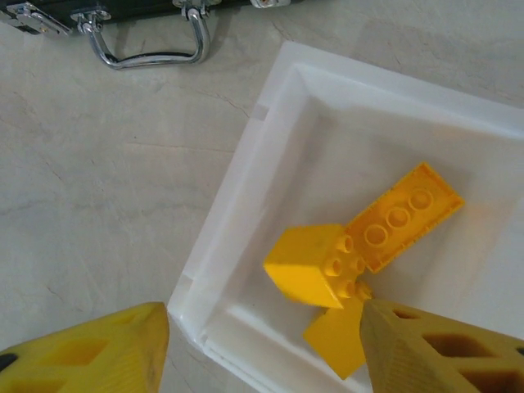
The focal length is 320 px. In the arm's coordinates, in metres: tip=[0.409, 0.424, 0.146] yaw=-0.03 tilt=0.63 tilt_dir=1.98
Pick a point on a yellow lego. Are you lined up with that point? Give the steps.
Yellow lego: at (313, 265)
Where the gripper would land, going straight down: (306, 281)
Error right in the image ≈ 0.006 m
Error up in the image ≈ 0.008 m
Image right, in the arm's axes = (cos(yaw), sin(yaw)) = (cos(-0.03), sin(-0.03)) = (1.000, -0.030)
Image up, in the arm's axes = (-sin(yaw), cos(yaw)) = (0.030, 1.000)
Move = error right × image right + error up × image up = 0.006 × (1.000, -0.030) + 0.008 × (0.030, 1.000) = (0.006, 0.008) m
Goal = tip + move = (0.409, 0.424) + (0.006, 0.008) = (0.415, 0.432) m
Length of the move = √(0.006² + 0.008²) = 0.010 m
Lined up (within 0.02 m)? 0.010 < 0.02, so yes
